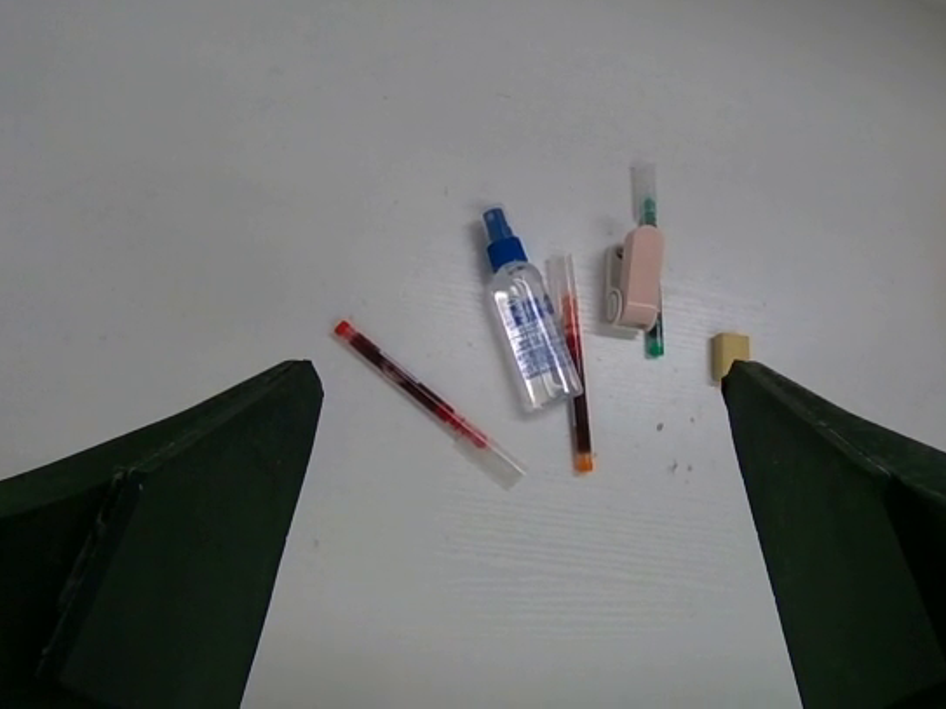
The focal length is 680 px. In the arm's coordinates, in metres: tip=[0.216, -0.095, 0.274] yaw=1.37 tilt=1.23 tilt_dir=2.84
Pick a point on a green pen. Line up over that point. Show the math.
Green pen: at (655, 335)
Where the gripper would land: (406, 472)
Gap right in the picture ≈ 0.160 m
Gap up in the picture ≈ 0.093 m
Picture right, in the arm's axes = (cos(yaw), sin(yaw)) = (cos(1.37), sin(1.37)) = (0.199, 0.980)
Picture up, in the arm's axes = (-sin(yaw), cos(yaw)) = (-0.980, 0.199)
Move = gap right · picture right + gap up · picture up = 0.160 · (0.199, 0.980) + 0.093 · (-0.980, 0.199) = (-0.059, 0.175) m
Goal = tip + move = (0.216, -0.095) + (-0.059, 0.175) = (0.157, 0.080) m
Length of the move = √((-0.059)² + 0.175²) = 0.185 m
Lined up already (within 0.02 m)? 0.185 ≥ 0.02, so no
